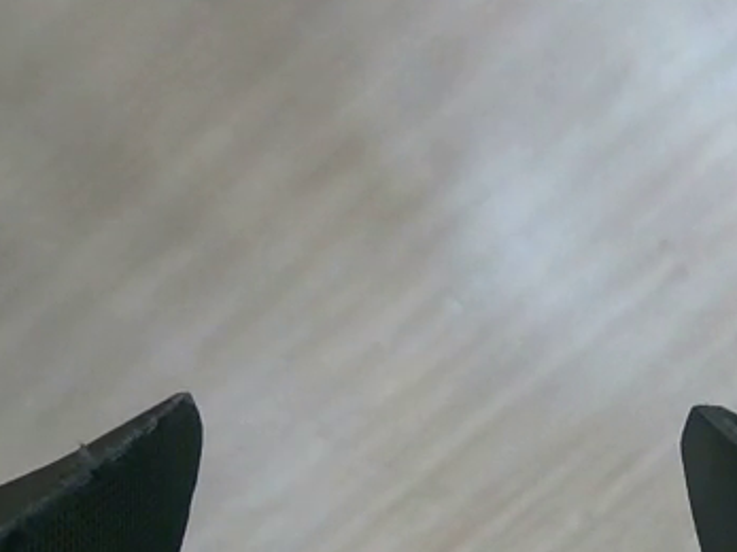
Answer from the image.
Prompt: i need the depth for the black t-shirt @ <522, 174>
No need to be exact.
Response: No black t-shirt in view, so I can't say.

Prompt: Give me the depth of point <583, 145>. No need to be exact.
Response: 29 cm.

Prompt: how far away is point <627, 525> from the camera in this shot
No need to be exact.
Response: 33 cm.

